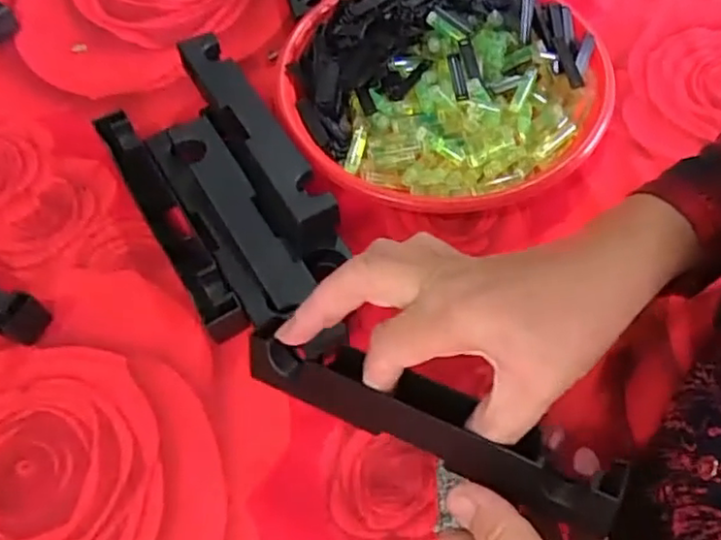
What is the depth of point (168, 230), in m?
0.44
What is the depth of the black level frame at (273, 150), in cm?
45.9
